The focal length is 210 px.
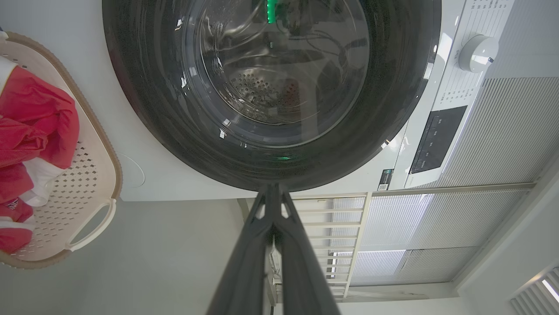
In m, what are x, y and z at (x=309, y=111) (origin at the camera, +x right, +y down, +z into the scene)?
(0.057, -0.082, 0.410)

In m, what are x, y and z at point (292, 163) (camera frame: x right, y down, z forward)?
(0.025, 0.019, 0.421)

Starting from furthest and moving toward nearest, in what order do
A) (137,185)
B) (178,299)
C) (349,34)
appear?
(178,299) → (137,185) → (349,34)

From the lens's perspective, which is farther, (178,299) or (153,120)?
(178,299)

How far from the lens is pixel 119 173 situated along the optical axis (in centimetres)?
40.8

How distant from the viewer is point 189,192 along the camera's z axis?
52.2 cm

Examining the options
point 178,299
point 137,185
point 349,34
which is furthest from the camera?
point 178,299

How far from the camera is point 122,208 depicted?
553 millimetres

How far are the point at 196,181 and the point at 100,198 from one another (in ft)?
0.589

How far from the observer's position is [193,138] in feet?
1.286

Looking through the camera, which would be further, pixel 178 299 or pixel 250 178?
pixel 178 299

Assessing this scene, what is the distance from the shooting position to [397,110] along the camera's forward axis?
1.100ft

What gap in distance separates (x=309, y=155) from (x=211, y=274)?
99.4 cm

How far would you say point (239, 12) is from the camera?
1.129 feet

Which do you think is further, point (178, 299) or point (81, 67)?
point (178, 299)

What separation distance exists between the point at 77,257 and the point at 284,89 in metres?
0.550

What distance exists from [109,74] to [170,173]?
0.227 m

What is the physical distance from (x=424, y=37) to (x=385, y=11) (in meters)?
0.062

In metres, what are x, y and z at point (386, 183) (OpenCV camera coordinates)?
(0.236, 0.065, 0.472)

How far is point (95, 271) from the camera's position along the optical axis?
1.515ft

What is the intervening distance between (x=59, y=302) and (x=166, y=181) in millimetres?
296

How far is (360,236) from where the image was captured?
203.7 centimetres

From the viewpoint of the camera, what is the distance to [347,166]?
15.87 inches
